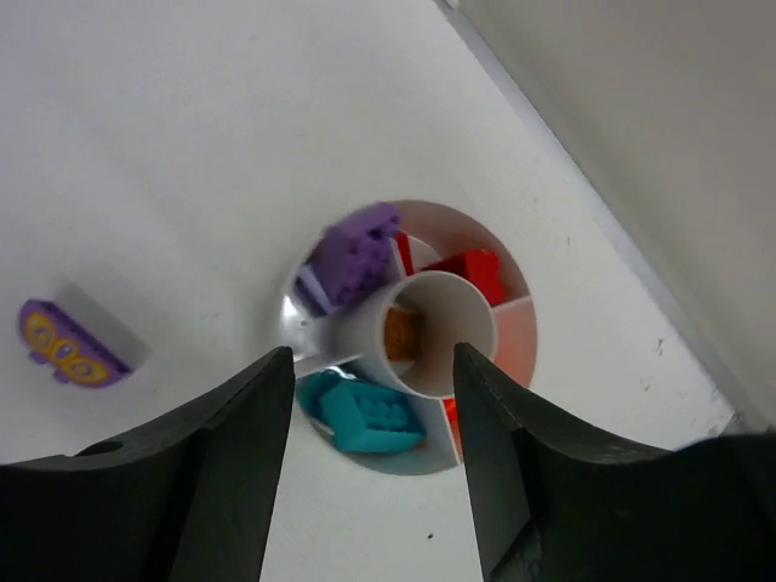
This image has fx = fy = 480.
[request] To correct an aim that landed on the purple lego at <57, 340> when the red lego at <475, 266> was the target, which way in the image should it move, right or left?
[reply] right
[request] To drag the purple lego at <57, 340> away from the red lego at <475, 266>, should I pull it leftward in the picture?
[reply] yes
